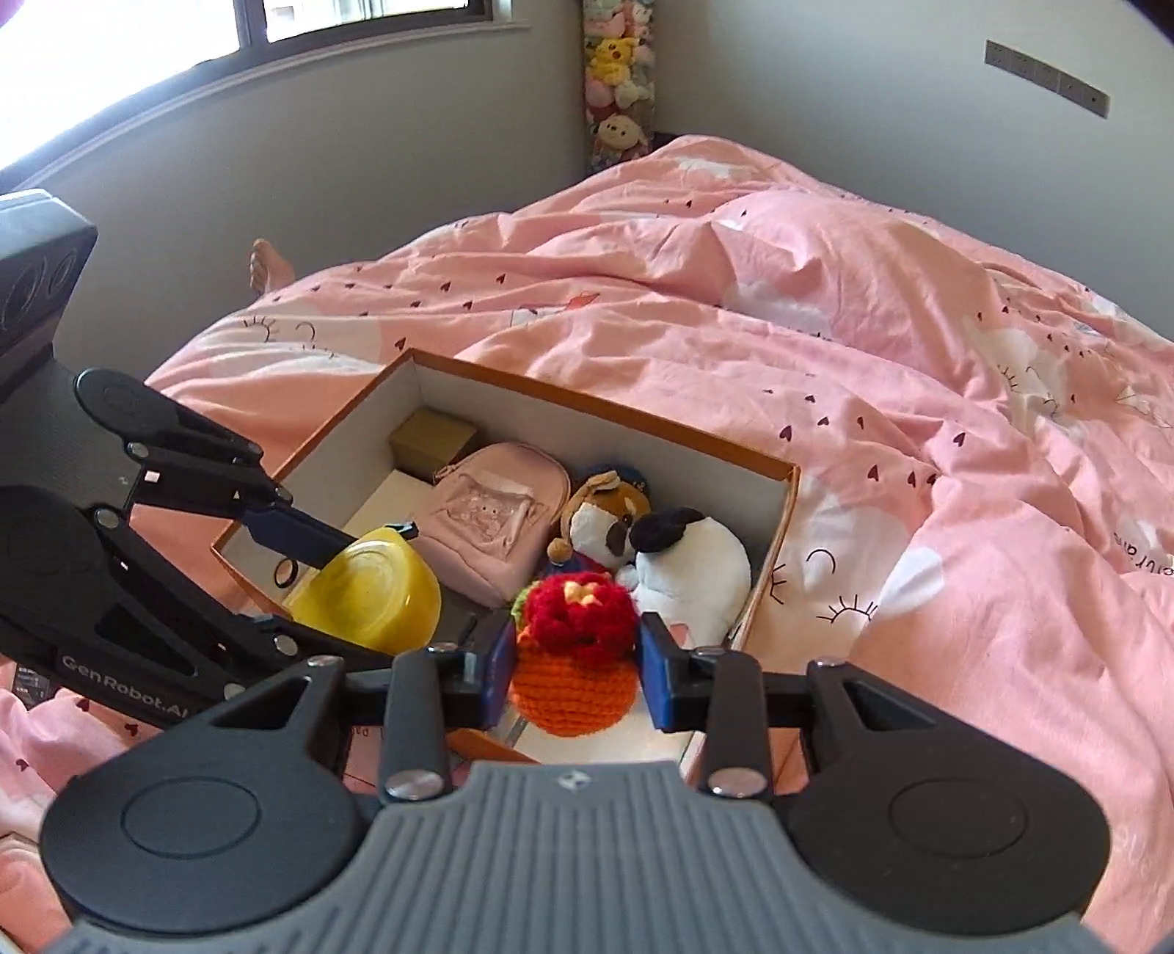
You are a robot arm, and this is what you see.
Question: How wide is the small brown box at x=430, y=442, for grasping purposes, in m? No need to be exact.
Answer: Close to 0.06 meters.

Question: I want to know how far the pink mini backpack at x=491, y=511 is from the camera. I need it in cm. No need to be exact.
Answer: Close to 37 centimeters.

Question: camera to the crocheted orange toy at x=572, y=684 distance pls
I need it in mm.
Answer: The depth is 127 millimeters.

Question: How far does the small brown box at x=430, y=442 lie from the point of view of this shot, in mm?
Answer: About 410 millimeters.

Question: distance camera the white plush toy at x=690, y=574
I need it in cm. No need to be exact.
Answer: Roughly 31 centimeters from the viewpoint.

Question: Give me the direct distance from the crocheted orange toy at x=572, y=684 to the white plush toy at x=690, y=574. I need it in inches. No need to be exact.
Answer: My estimate is 8 inches.

